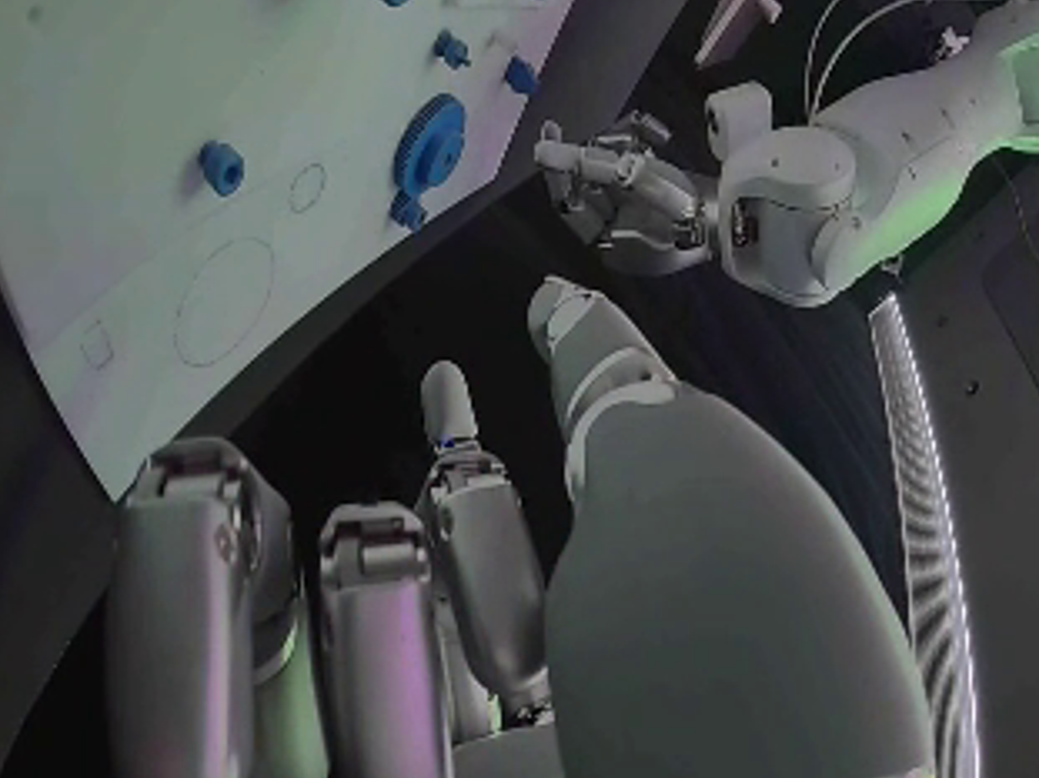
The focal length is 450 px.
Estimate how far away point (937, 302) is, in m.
2.059
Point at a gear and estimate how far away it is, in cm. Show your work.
Location: (429, 148)
Endpoints: (391, 208), (460, 105)
Size in the image = √((460 - 391)² + (208 - 105)²) = 124 px
Actual size ≈ 7.2 cm
Depth = focal length · actual size / size in the image = 450 · 7.2 / 124 = 26.1 cm
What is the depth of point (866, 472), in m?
1.539
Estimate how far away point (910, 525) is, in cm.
147.2
